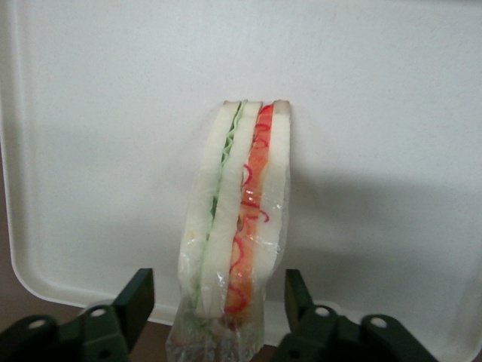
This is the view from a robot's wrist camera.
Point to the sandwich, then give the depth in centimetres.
column 237, row 226, 14.3 cm
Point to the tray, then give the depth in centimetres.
column 376, row 113, 19.4 cm
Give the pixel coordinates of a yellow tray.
no yellow tray in this image
